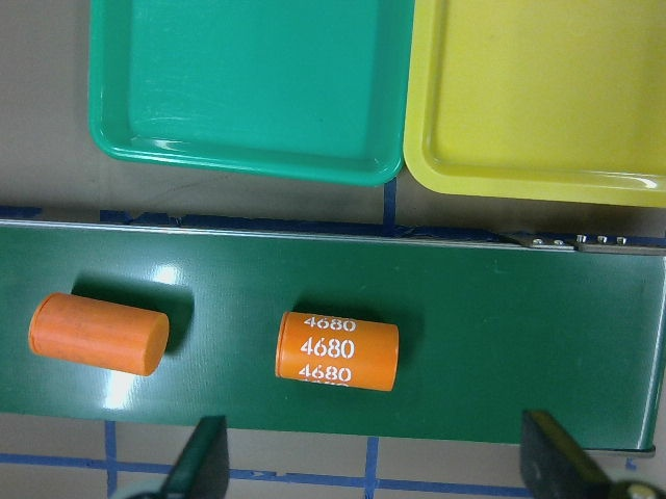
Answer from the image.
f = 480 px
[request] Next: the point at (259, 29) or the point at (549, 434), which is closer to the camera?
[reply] the point at (549, 434)
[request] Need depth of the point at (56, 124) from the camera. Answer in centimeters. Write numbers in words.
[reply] forty centimetres
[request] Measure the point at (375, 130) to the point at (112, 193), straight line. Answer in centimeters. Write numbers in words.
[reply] twenty-three centimetres
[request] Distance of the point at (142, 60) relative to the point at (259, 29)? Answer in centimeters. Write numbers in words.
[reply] ten centimetres
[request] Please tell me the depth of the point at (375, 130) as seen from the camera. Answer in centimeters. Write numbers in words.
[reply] thirty-nine centimetres
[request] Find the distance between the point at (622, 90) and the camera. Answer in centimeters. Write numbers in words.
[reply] thirty-eight centimetres
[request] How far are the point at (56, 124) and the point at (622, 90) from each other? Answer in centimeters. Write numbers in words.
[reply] forty-six centimetres
